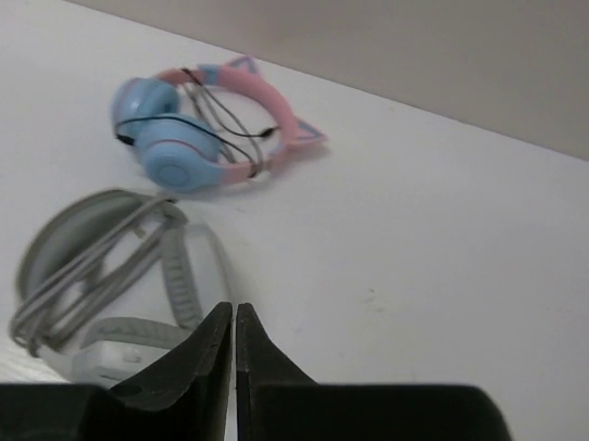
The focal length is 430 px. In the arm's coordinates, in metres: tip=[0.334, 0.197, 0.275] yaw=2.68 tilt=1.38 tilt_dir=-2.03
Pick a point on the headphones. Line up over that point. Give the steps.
Headphones: at (177, 147)
Where the gripper would land: (239, 421)
Gap right in the image ≈ -0.066 m
Gap up in the image ≈ 0.243 m
Image right, in the arm's axes = (cos(yaw), sin(yaw)) = (cos(2.68), sin(2.68)) = (-0.895, 0.445)
Image up, in the arm's axes = (-sin(yaw), cos(yaw)) = (-0.445, -0.895)
Move = gap right * image right + gap up * image up = -0.066 * (-0.895, 0.445) + 0.243 * (-0.445, -0.895) = (-0.049, -0.247) m
New position = tip + move = (0.334, 0.197) + (-0.049, -0.247) = (0.285, -0.050) m
Length of the move = sqrt((-0.049)^2 + (-0.247)^2) = 0.252 m
Lined up before the move (within 0.02 m)? 0.252 >= 0.02, so no
